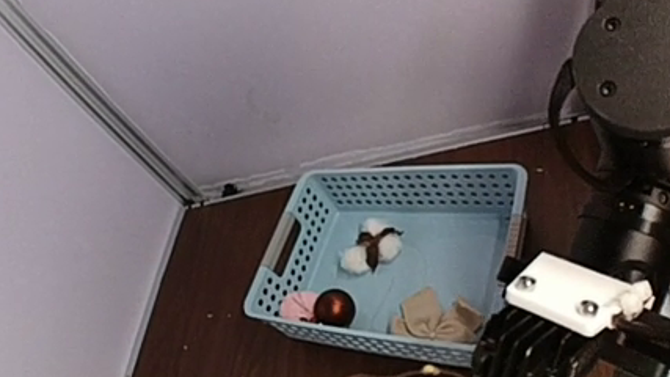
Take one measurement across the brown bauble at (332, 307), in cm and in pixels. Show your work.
Actual size ≈ 4.6 cm
Edges: (314, 307), (355, 307)
Size in the image = 355 - 314 = 41 px
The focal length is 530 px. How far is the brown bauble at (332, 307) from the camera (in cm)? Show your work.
Depth = focal length * actual size / size in the image = 530 * 4.6 / 41 = 59.5 cm
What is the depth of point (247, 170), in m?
0.911
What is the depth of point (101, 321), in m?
0.760
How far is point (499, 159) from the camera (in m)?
0.654
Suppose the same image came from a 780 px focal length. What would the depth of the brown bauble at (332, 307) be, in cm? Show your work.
Depth = focal length * actual size / size in the image = 780 * 4.6 / 41 = 87.5 cm
